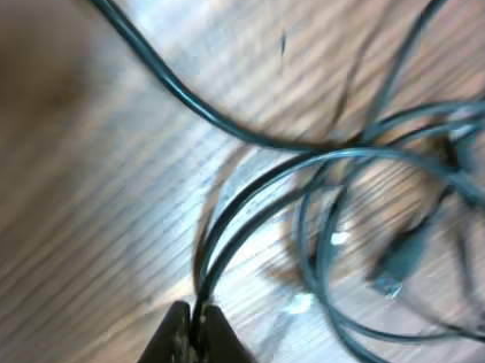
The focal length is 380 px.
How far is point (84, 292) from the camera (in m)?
0.156
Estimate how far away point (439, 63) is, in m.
0.157
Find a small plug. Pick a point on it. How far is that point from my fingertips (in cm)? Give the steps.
Where the fingertips would meet: pixel (197, 322), depth ≈ 9.5 cm
Small plug: pixel (398, 263), depth ≈ 20.3 cm
Ahead = object depth − fingertip depth = 20.3 − 9.5 = 10.8 cm
Right of the fingertips ≈ 10.9 cm
Down from the fingertips ≈ 0.7 cm
Distance = √(ahead² + right² + down²) = √(10.8² + 10.9² + 0.7²) = 15.4 cm
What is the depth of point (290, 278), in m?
0.190
